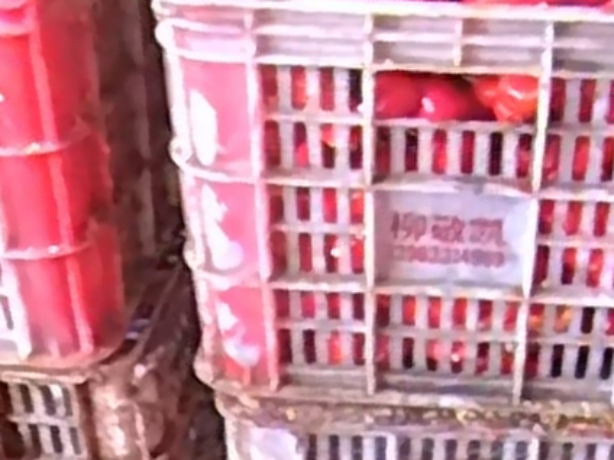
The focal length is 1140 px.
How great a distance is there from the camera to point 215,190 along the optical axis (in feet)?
2.302

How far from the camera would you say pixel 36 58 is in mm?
687

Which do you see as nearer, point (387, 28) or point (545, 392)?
point (387, 28)

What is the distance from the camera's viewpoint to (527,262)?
69.6cm

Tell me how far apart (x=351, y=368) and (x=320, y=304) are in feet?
0.180

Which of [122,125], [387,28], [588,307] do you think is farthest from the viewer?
[122,125]

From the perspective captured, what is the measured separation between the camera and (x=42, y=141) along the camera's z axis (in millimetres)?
720

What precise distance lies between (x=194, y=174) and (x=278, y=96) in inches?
3.11

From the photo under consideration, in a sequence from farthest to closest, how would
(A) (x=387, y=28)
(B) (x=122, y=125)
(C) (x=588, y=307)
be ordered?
1. (B) (x=122, y=125)
2. (C) (x=588, y=307)
3. (A) (x=387, y=28)

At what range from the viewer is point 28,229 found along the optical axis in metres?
0.757

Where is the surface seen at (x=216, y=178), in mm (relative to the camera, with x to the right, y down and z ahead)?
(-54, -31, 695)

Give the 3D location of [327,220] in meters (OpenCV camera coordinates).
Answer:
(0.013, -0.006, 0.702)

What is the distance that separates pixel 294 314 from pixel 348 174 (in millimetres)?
122

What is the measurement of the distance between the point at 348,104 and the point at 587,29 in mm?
141

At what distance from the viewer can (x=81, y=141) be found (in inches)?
29.17

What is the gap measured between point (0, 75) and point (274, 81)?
0.169 m

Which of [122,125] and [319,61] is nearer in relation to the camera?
[319,61]

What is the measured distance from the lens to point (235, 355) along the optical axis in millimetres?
775

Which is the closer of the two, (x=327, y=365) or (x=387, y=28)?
(x=387, y=28)

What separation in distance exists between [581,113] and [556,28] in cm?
6.0

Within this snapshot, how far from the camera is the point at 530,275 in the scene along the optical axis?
702 mm

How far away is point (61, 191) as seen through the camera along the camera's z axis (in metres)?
0.741

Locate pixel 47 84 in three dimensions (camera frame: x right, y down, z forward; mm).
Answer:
(-155, -87, 703)
